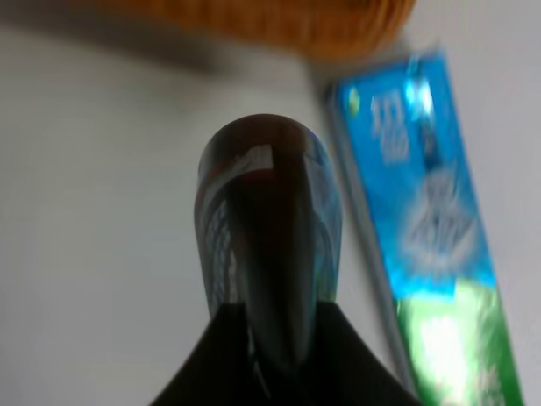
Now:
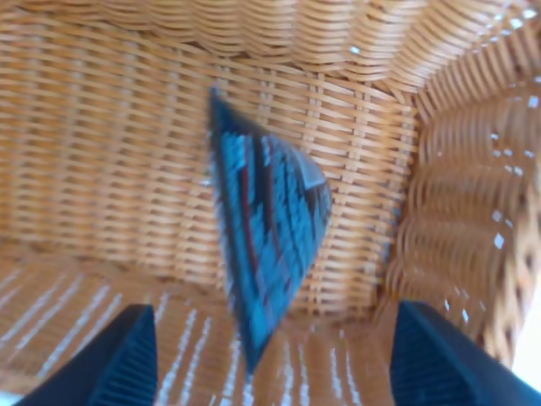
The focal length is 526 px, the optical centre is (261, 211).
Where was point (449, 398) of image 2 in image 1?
on the gripper
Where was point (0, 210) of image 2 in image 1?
out of view
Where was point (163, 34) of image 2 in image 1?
out of view
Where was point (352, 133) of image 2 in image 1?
out of view
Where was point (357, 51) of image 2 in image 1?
out of view
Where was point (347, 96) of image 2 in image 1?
out of view
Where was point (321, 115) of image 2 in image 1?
out of view
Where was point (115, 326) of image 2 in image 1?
on the gripper
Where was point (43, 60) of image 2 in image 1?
out of view
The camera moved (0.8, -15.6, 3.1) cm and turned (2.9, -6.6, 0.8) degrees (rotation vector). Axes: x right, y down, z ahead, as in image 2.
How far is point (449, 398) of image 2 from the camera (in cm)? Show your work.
Same point in image 1: it moves with the camera, so can't triangulate
Depth by eye ≈ 9.1 cm
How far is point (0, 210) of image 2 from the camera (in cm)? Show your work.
Same point in image 1: out of view, so can't triangulate
Depth by eye ≈ 27.8 cm
